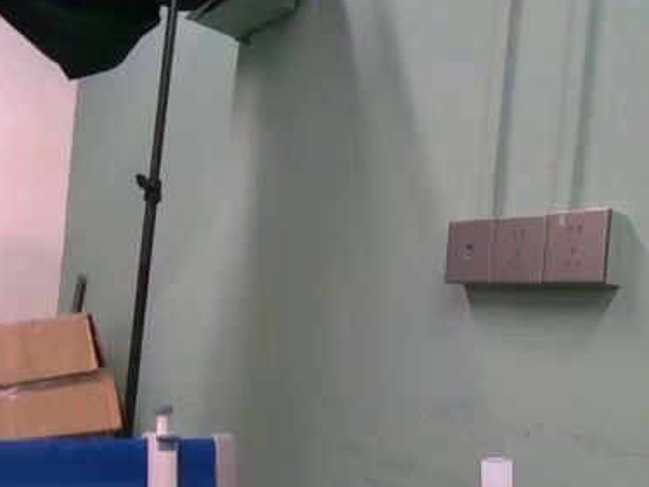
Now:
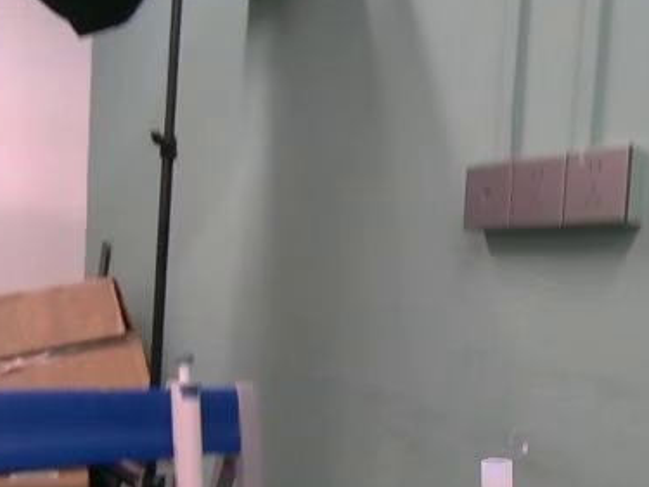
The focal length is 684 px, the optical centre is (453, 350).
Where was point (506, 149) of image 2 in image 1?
[488, 207]
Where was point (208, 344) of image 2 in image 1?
[183, 384]
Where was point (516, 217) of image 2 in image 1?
[497, 274]
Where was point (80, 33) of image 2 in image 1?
[70, 77]
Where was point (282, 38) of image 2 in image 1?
[270, 86]
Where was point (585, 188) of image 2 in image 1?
[565, 249]
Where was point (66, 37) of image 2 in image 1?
[54, 75]
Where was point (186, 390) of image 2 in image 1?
[162, 442]
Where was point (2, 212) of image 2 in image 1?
out of view
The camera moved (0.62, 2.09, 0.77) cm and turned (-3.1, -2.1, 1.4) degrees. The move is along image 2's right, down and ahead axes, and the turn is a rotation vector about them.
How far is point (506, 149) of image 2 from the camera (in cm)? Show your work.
In image 1: (488, 207)
Lens distortion: small
With the camera's turn undone = (488, 207) rotated by (3.1, 2.1, -1.4) degrees = (510, 166)
Parallax in y = 166 − 149 = 17 px
Pixels from centre = 166 − 350 = -184 px
Depth = (focal length × move down − pixels from centre × move ahead) / parallax = (684 × 2.09 − (-184) × 0.77) / 17 = (1429.56 − (-141.68)) / 17 = 1571.24 / 17 = 92.4 cm
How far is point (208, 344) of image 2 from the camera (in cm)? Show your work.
In image 1: (183, 384)
Lens distortion: small
With the camera's turn undone = (183, 384) rotated by (3.1, 2.1, -1.4) degrees = (212, 353)
Parallax in y = 353 − 344 = 9 px, too small to triangulate
Estimated depth ≈ 161.9 cm
